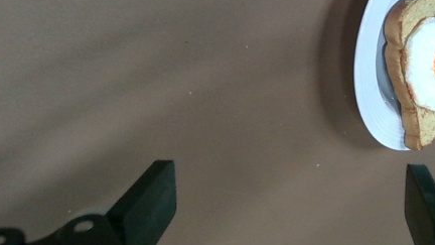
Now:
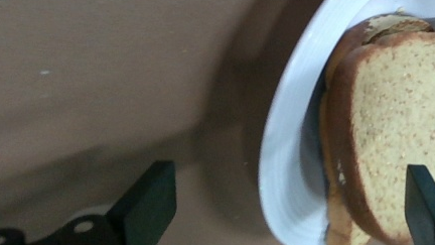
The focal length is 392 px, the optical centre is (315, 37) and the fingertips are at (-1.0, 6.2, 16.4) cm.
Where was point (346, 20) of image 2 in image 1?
out of view
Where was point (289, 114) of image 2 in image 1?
[366, 60]
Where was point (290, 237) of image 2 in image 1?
[382, 138]
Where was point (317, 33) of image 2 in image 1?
[373, 8]
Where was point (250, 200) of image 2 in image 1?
[353, 121]
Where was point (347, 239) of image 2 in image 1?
[418, 137]
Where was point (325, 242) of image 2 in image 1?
[405, 144]
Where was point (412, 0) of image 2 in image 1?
out of view
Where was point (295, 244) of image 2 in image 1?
[386, 143]
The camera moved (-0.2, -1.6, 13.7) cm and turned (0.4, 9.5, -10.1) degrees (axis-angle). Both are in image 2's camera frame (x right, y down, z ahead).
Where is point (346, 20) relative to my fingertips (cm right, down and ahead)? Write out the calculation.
Same point in image 1: out of view, so can't triangulate
Depth by eye ≈ 18.9 cm
Right of the camera = (x − centre x) × depth / focal length = (346 − 315) × 18.9 / 392 = 1.5 cm
Down from the camera = (y − centre y) × depth / focal length = (20 − 37) × 18.9 / 392 = -0.8 cm
From the fingertips = (right, down, depth) − fingertips = (1.5, -0.8, 18.9) − (-1.0, 6.2, 16.4) = (2.5, -7.0, 2.5) cm
Between the fingers? no
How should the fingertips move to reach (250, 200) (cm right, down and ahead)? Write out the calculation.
Same point in image 1: (353, 121)
Lens distortion: small
Corrected for the turn = (353, 121) rotated by (-0.4, -9.5, 10.1) degrees = (273, 124)
Shift in y = 124 − 200 = -76 px
Pixels from centre = 124 − 37 = 87 px
Depth = (focal length × move down − pixels from centre × move ahead) / shift = (392 × (-1.6) − 87 × 13.7) / (-76) = (-627.2 − 1191.9) / (-76) = -1819.1 / (-76) = 23.9 cm
Right of the camera = (x − centre x) × depth / focal length = (250 − 315) × 23.9 / 392 = -4.0 cm
Down from the camera = (y − centre y) × depth / focal length = (200 − 37) × 23.9 / 392 = 9.9 cm
From the fingertips = (right, down, depth) − fingertips = (-4.0, 9.9, 23.9) − (-1.0, 6.2, 16.4) = (-3.0, 3.7, 7.5) cm
Between the fingers? no
